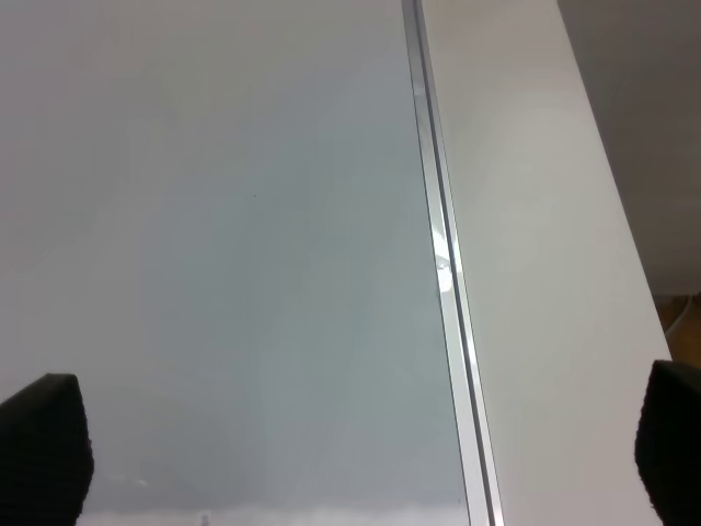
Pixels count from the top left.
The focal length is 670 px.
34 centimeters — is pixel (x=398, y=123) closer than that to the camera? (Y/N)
N
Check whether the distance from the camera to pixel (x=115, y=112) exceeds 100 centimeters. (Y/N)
N
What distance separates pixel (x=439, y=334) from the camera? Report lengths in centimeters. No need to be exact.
42 centimeters from the camera.
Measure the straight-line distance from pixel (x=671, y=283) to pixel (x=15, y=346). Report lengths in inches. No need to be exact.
Estimated: 47 inches.
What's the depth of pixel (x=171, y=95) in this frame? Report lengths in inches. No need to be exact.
Roughly 19 inches from the viewpoint.
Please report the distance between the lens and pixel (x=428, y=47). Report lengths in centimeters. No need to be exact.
Depth: 56 centimeters.
